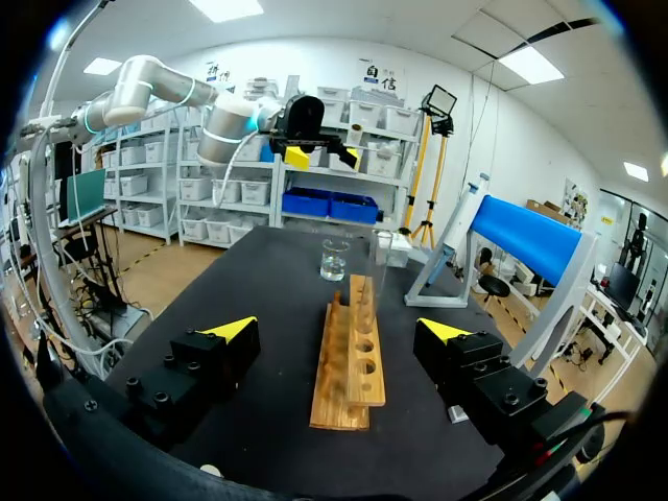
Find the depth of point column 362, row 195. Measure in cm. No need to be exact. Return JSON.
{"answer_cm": 242}

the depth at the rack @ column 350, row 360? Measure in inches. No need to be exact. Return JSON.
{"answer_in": 8}

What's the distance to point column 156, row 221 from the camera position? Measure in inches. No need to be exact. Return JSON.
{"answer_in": 85}

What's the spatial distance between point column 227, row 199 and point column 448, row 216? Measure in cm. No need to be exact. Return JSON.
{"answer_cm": 249}

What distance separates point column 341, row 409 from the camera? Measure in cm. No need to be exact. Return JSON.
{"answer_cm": 21}

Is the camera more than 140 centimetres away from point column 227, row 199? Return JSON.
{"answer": true}

